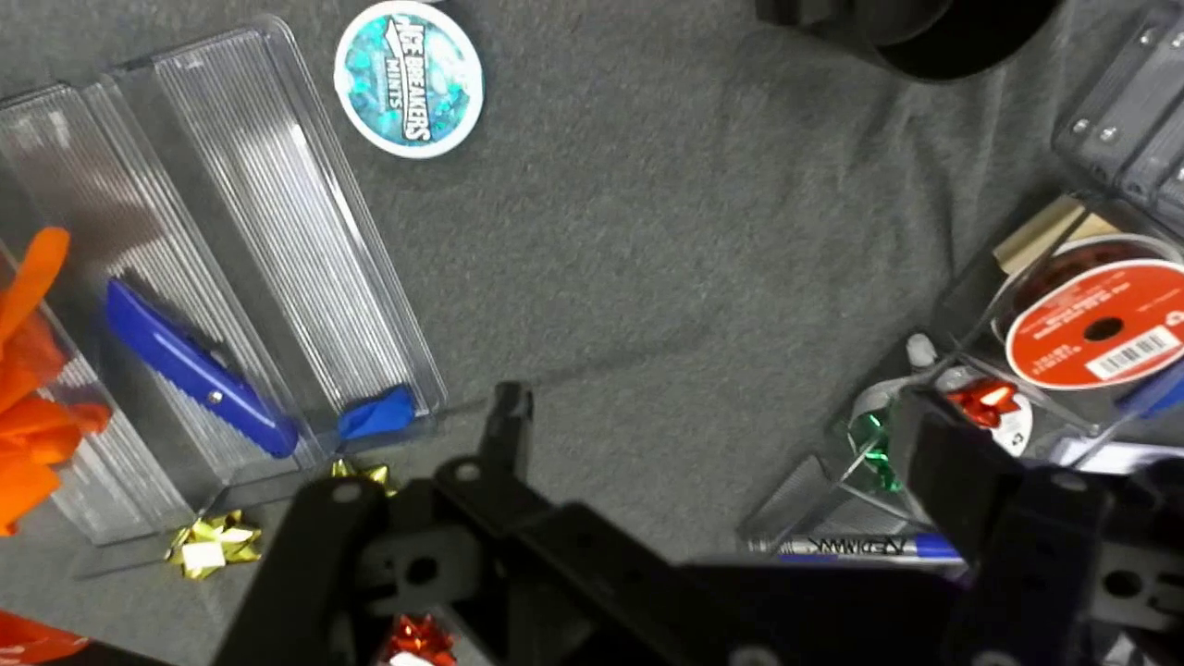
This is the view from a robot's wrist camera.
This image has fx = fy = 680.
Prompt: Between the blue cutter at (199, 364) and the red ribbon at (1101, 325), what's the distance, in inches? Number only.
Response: 21.4

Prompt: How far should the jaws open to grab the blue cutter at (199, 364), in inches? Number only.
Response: 1.1

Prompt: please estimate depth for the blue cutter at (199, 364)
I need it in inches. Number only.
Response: 16.9

